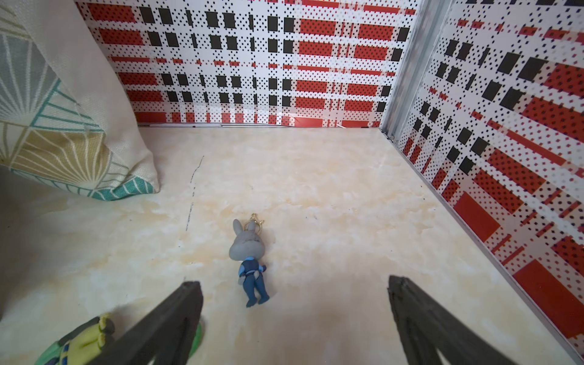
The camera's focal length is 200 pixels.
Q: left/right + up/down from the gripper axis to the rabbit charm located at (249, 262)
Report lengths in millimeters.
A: 43mm to the left, 64mm down
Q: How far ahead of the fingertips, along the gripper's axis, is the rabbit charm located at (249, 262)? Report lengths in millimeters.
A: 77mm
